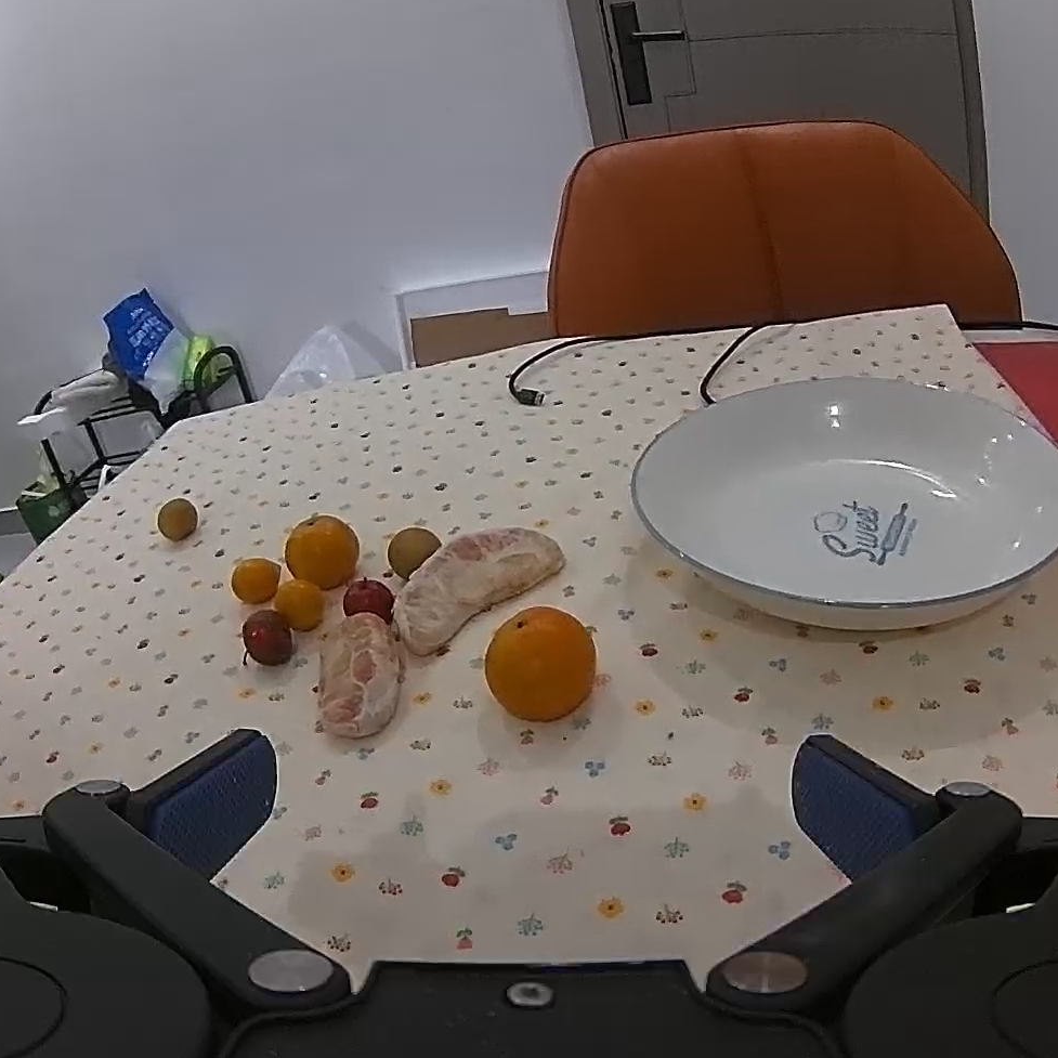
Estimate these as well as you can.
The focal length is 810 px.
Prompt: If a robot misplaced the big orange seen at (540, 662) onto the brown fruit seen at (178, 519)'s location, which direction in the image fixes it, left or right? Return JSON.
Response: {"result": "right"}

Prompt: To slide the big orange seen at (540, 662) until it touches the brown fruit seen at (178, 519), which way, left or right, must the big orange seen at (540, 662) be pushed as seen in the image? Return JSON.
Response: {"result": "left"}

Prompt: If a cord tied at the lens exactly reached the big orange seen at (540, 662), would it be too short for the brown fruit seen at (178, 519)? Return JSON.
Response: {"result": "yes"}

Prompt: Which edge of the photo, right or left, is the white bowl seen at (995, 481) nearer to? Return JSON.
Response: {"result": "right"}

Prompt: If the white bowl seen at (995, 481) were slid straight up to the top edge of the photo, would it still be in the left half? Return JSON.
Response: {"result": "no"}

